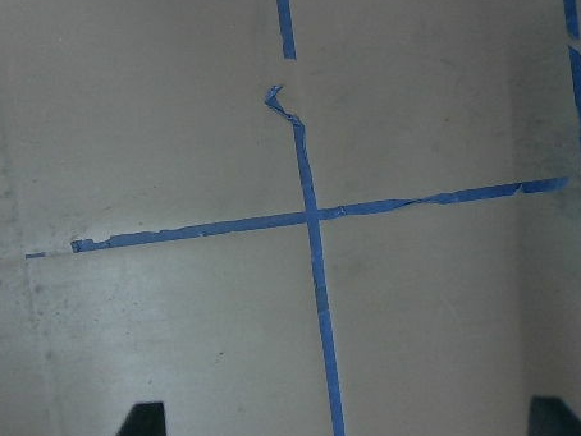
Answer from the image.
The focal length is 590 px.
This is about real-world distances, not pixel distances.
Going straight from the spot at pixel (279,339) to the spot at pixel (575,324) covers 25.8 centimetres.
The z-distance from the camera to the spot at pixel (279,339) is 52.4 centimetres.
The scene depth at the spot at pixel (470,132) is 49.7 centimetres.
